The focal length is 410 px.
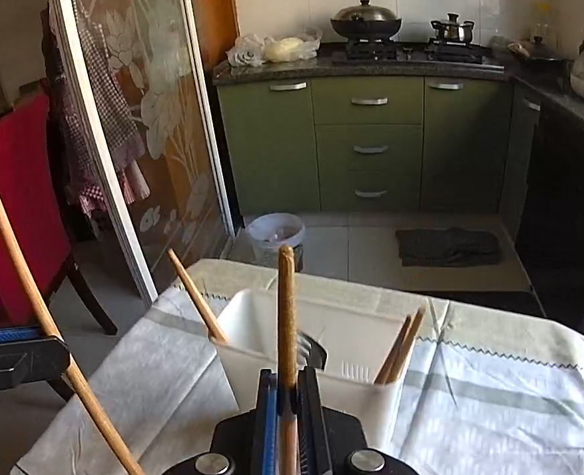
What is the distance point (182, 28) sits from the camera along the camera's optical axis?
1381mm

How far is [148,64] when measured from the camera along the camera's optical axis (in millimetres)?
1143

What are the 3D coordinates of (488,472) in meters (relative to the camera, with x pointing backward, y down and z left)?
(-0.309, 0.216, -0.190)

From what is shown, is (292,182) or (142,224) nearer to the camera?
(142,224)

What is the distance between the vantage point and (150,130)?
3.831 ft

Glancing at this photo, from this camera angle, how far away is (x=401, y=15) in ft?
6.05

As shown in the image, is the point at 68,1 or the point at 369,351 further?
the point at 68,1

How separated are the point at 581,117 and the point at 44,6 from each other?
2.83 meters

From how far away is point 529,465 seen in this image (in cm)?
30.5

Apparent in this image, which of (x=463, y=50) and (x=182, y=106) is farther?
(x=463, y=50)

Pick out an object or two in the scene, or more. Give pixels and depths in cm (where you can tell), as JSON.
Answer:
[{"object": "red chair", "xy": [35, 201], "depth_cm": 107.0}, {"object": "darker chopstick", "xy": [286, 312]}]

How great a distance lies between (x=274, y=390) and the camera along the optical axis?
10.8 centimetres

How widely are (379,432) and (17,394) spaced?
1.59 m

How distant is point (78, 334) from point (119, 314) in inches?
8.09

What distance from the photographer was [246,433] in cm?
9.0

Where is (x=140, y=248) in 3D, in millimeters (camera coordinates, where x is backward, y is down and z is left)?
(-1077, 25, 416)

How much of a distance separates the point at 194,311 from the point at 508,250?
1604mm

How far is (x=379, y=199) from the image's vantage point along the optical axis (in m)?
1.89
